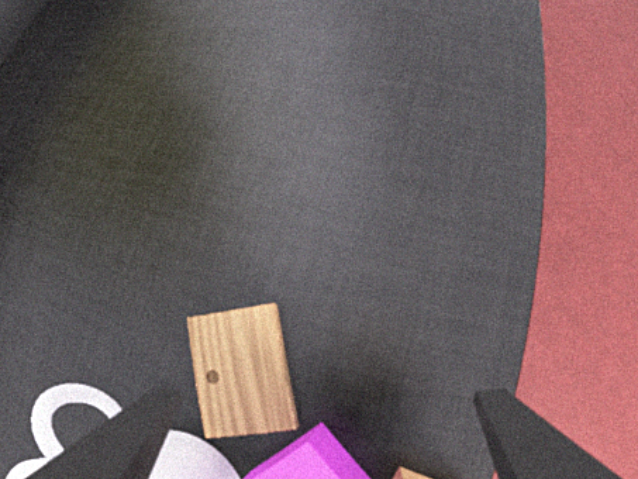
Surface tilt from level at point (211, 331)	0 deg
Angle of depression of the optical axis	71 deg
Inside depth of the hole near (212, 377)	5 mm
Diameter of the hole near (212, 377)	9 mm
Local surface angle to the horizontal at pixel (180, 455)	89 deg
